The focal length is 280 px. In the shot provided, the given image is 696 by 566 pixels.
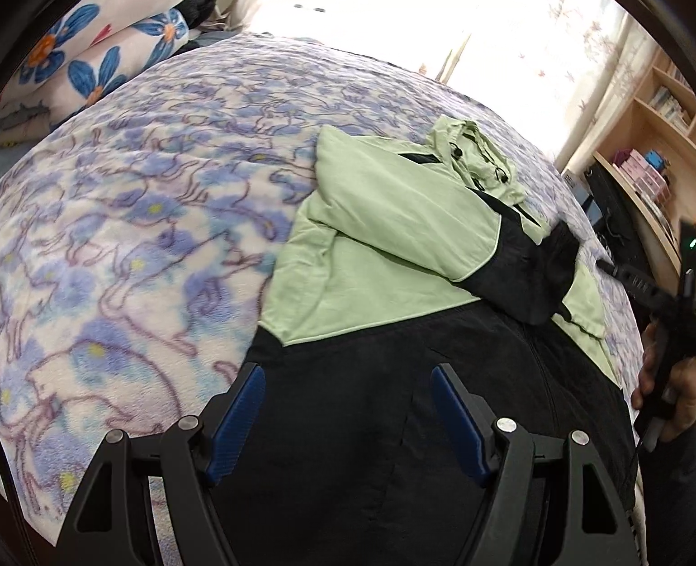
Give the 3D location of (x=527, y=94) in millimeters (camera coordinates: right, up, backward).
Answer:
(928, 992, -966)

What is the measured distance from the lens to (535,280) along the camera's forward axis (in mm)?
315

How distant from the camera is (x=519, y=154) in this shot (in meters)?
0.716

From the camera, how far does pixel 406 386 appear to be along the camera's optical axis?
7.21 inches

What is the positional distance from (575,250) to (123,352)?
46.3 centimetres

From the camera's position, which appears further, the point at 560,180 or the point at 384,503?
the point at 560,180

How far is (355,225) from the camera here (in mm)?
256

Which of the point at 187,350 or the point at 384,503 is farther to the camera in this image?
the point at 187,350

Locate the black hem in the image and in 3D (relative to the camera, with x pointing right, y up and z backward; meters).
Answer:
[346,487], at (0.000, -0.114, -0.126)

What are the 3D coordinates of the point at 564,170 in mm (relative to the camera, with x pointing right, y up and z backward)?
(1197, 643, -1104)

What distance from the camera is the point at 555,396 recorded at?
0.717 ft

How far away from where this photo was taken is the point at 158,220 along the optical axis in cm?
20.3

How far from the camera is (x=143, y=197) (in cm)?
21.2

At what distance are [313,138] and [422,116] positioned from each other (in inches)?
13.81

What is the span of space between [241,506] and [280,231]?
215 mm

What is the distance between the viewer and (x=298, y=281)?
20.2 cm

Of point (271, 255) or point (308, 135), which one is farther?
point (308, 135)

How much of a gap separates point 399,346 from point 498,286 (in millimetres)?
165
